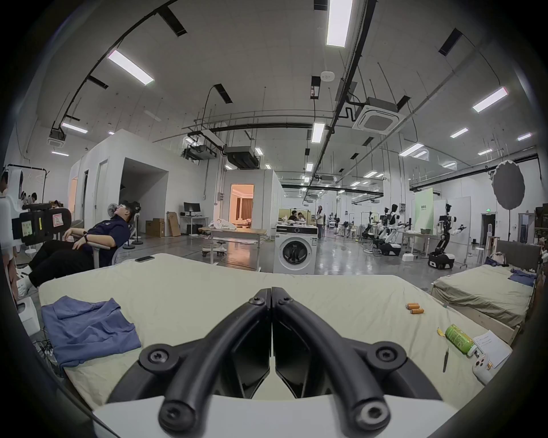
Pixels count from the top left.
**The surface at column 288, row 166: how much farther than the surface at column 230, row 135? No need to be exact.**
Approximately 2.1 meters.

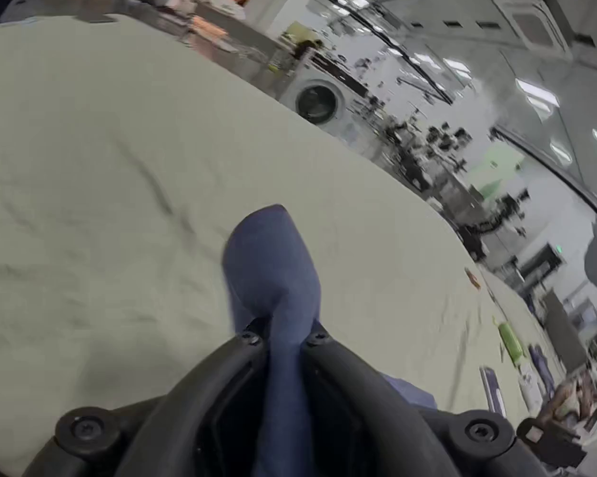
**The surface at column 193, row 210: how much farther than the surface at column 126, row 275? No need to be exact.**
Approximately 0.1 meters.

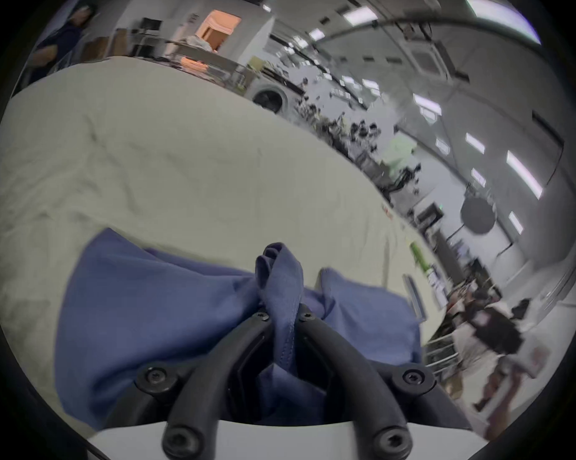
**The surface at column 267, row 145: how much farther than the surface at column 193, row 158? No need to be exact.**
Approximately 0.2 meters.

